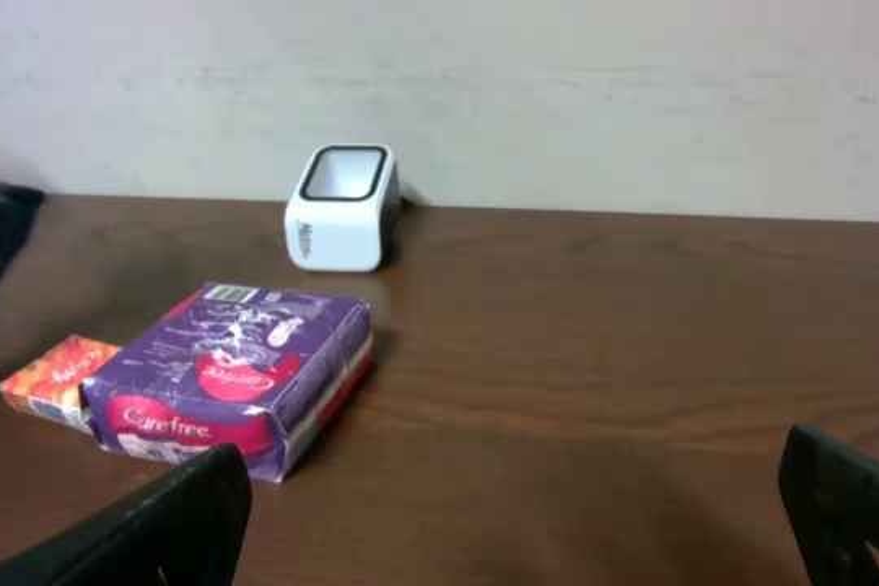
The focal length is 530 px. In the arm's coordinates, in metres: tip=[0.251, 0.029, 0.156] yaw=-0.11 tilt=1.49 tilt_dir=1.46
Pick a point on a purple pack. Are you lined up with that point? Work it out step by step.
Purple pack: pixel (238, 375)
Where the gripper would land if lowered straight down: below the image
Error right in the image ≈ -0.144 m
Error up in the image ≈ 0.155 m
Image right, in the arm's axes = (cos(yaw), sin(yaw)) = (cos(-0.11), sin(-0.11)) = (0.994, -0.110)
Image up, in the arm's axes = (-sin(yaw), cos(yaw)) = (0.110, 0.994)
Move = error right × image right + error up × image up = -0.144 × (0.994, -0.110) + 0.155 × (0.110, 0.994) = (-0.126, 0.170) m
New position = tip + move = (0.251, 0.029) + (-0.126, 0.170) = (0.125, 0.199) m
Distance to move = √((-0.126)² + 0.170²) = 0.212 m
Lined up (within 0.02 m)? 0.212 ≥ 0.02, so no
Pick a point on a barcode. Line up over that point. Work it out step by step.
Barcode: pixel (227, 292)
Where the gripper would land if lowered straight down: below the image
Error right in the image ≈ -0.188 m
Error up in the image ≈ 0.239 m
Image right, in the arm's axes = (cos(yaw), sin(yaw)) = (cos(-0.11), sin(-0.11)) = (0.994, -0.110)
Image up, in the arm's axes = (-sin(yaw), cos(yaw)) = (0.110, 0.994)
Move = error right × image right + error up × image up = -0.188 × (0.994, -0.110) + 0.239 × (0.110, 0.994) = (-0.161, 0.258) m
New position = tip + move = (0.251, 0.029) + (-0.161, 0.258) = (0.090, 0.287) m
Distance to move = √((-0.161)² + 0.258²) = 0.304 m
Lined up before the move (within 0.02 m)? 0.304 ≥ 0.02, so no
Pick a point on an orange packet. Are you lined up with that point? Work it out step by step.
Orange packet: pixel (39, 389)
Where the gripper would land if lowered straight down: below the image
Error right in the image ≈ -0.279 m
Error up in the image ≈ 0.174 m
Image right, in the arm's axes = (cos(yaw), sin(yaw)) = (cos(-0.11), sin(-0.11)) = (0.994, -0.110)
Image up, in the arm's axes = (-sin(yaw), cos(yaw)) = (0.110, 0.994)
Move = error right × image right + error up × image up = -0.279 × (0.994, -0.110) + 0.174 × (0.110, 0.994) = (-0.258, 0.204) m
New position = tip + move = (0.251, 0.029) + (-0.258, 0.204) = (-0.007, 0.233) m
Distance to move = √((-0.258)² + 0.204²) = 0.329 m
Lined up (within 0.02 m)? 0.329 ≥ 0.02, so no
